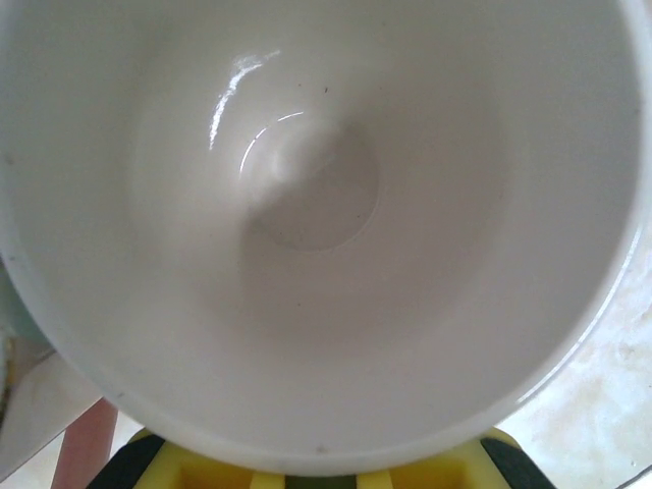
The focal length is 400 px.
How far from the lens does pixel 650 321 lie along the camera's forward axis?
0.525ft

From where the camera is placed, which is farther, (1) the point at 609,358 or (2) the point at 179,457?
(1) the point at 609,358

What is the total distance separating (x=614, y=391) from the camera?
0.163 m

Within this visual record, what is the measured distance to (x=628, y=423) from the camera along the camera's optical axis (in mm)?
164

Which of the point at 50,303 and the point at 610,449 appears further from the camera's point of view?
the point at 610,449

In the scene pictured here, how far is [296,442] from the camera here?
0.180ft

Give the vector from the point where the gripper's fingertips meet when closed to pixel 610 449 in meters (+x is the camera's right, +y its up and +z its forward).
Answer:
(0.120, -0.050, 0.071)

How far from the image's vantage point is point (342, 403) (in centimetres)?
6.4

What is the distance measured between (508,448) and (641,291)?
0.463ft

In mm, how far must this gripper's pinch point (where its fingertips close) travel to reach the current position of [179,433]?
46

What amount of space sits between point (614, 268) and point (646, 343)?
5.56 inches

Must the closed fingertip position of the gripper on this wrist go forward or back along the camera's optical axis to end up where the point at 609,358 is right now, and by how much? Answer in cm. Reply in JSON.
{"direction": "forward", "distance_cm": 6.8}

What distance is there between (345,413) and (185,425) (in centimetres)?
2.4

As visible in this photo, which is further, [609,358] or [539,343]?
[609,358]

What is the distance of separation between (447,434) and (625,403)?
15.8 centimetres

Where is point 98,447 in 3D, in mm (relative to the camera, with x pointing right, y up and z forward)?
(-89, -80, 159)

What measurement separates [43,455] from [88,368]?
0.528 feet

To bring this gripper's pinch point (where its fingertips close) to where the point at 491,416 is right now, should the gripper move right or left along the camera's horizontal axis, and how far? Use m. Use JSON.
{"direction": "right", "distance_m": 0.023}

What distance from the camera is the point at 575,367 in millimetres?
162

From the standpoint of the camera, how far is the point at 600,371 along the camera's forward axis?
162 millimetres

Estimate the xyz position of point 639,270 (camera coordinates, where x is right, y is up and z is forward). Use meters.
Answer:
(0.128, -0.009, 0.159)

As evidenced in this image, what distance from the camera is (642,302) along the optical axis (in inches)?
6.27

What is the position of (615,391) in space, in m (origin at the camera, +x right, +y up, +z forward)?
(0.122, -0.059, 0.163)

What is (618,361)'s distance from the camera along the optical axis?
0.161 metres

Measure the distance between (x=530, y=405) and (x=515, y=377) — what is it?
0.130 meters
